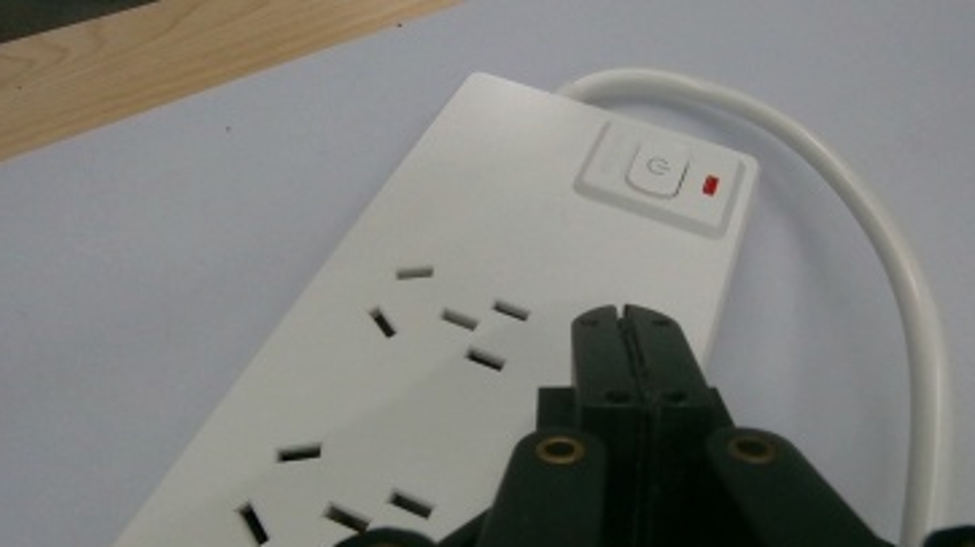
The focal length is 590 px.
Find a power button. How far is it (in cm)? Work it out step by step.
Pixel: (658, 168)
Endpoints: (635, 160), (683, 176)
Size in the image = sqrt((683 - 635)**2 + (176 - 160)**2) = 51 px
Actual size ~ 1.3 cm
Distance from the camera = focal length * actual size / size in the image = 590 * 1.3 / 51 = 15.0 cm
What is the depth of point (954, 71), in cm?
22.1
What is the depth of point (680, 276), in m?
0.13
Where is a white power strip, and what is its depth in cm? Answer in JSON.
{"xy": [553, 208], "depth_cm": 14.1}
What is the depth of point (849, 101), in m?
0.21
